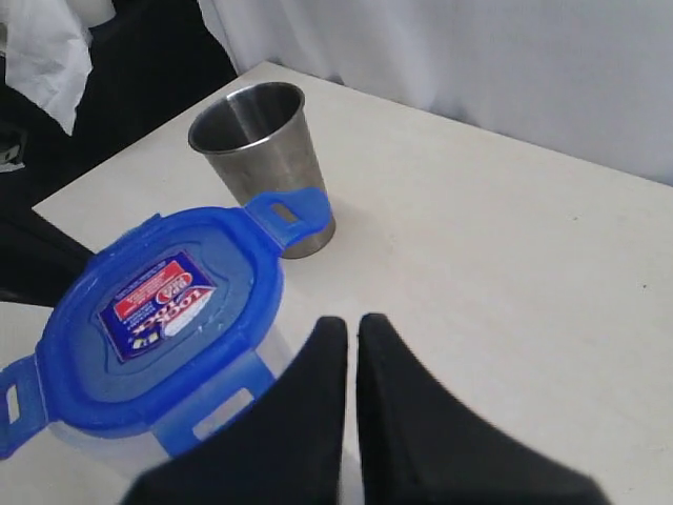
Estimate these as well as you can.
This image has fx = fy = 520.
The grey metal cup at (263,157) — depth? Don't use digits. -> thirty-five centimetres
Taking 30 centimetres as the threshold, is the lid at (158,316) beyond it from the camera? -> no
Compare pixel (238,436) with pixel (629,58): which one is closer to the camera? -> pixel (238,436)
please estimate depth for pixel (633,308)
Don't use digits. -> thirty-one centimetres
I need to know: is pixel (25,364) over 30 centimetres from the camera? -> no
